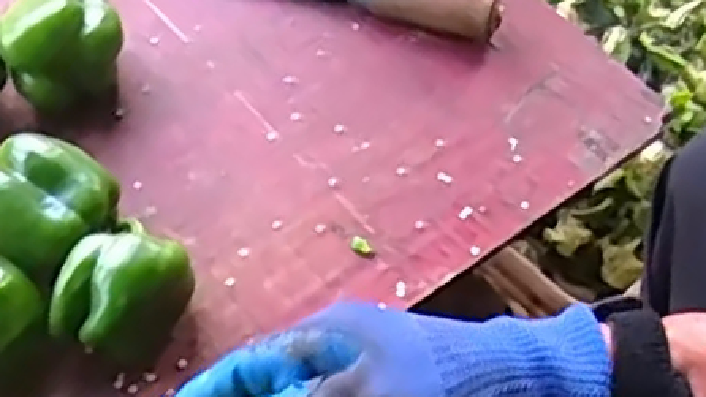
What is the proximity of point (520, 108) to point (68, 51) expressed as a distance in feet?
0.901

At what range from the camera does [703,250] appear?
44.3cm

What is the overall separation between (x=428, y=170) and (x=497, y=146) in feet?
0.159

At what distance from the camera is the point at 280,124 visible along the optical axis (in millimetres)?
589

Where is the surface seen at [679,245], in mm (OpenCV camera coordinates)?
(159, 23, 452)

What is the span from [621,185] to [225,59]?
0.981ft

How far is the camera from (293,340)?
369mm

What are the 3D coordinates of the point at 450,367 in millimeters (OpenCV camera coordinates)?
(35, 61, 343)

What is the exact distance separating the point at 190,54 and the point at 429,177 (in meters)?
0.183

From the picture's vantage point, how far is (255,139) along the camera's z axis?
1.920ft

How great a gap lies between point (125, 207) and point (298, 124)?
0.112 meters

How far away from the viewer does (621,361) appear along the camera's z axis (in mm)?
343

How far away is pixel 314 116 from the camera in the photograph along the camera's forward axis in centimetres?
59.3

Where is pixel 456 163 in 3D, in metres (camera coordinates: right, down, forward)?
(0.063, -0.021, 0.572)

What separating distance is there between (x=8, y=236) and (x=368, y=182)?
0.644 feet

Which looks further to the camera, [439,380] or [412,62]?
[412,62]

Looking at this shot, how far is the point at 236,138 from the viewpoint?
58.8cm

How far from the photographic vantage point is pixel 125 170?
0.582 m

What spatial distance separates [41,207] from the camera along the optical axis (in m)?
0.499
